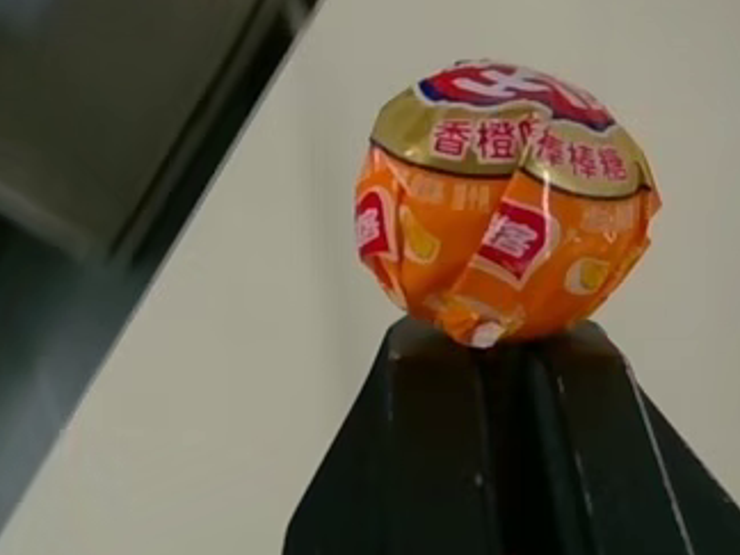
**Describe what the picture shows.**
A lollipop in a shiny orange, gold and red wrapper is at the tips of a dark gripper, with a pale surface behind it.

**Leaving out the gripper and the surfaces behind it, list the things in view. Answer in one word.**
Lollipop

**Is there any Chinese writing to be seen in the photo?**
Yes, there are Chinese characters printed on the wrapper.

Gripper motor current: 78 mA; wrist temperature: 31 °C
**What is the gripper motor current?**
The gripper motor current is 78 mA.

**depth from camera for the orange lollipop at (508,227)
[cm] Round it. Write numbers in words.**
seven centimetres

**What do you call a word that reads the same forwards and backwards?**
A palindrome

